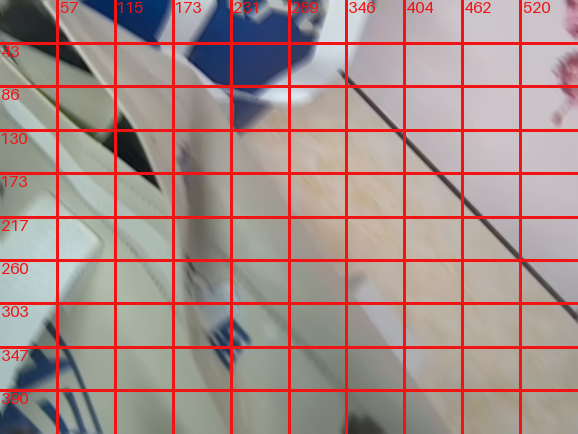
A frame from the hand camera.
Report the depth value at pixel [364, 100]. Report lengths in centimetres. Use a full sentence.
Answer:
The image puts pixel [364, 100] at a depth of 60.5 centimetres.
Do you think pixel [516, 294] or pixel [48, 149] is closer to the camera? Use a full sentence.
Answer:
Weighing pixel [516, 294] against pixel [48, 149] for camera distance, the nearer is pixel [48, 149].
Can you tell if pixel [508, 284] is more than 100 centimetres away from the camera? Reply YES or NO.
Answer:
NO
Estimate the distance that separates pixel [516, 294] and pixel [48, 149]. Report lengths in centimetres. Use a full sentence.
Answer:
The segment joining pixel [516, 294] and pixel [48, 149] has a length of 55.4 centimetres.
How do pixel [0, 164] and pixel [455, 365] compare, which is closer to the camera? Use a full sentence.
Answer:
Of the two, pixel [0, 164] and pixel [455, 365], the one nearest the camera is pixel [0, 164].
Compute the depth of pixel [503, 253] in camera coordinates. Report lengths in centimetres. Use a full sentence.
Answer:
In camera coordinates, pixel [503, 253] has a depth of 63.8 centimetres.
